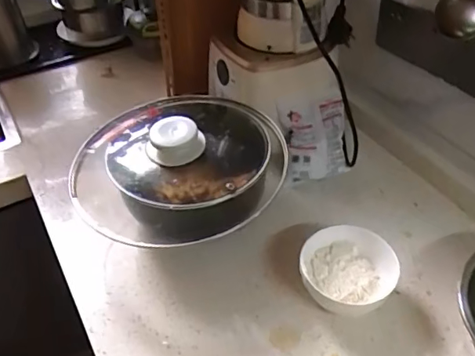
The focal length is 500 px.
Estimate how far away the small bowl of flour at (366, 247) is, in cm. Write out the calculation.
Edges: (299, 270), (400, 270)
Real size ≈ 13.6 cm
Apparent size = 400 - 299 = 101 px
Depth = focal length * real size / apparent size = 500 * 13.6 / 101 = 67.3 cm
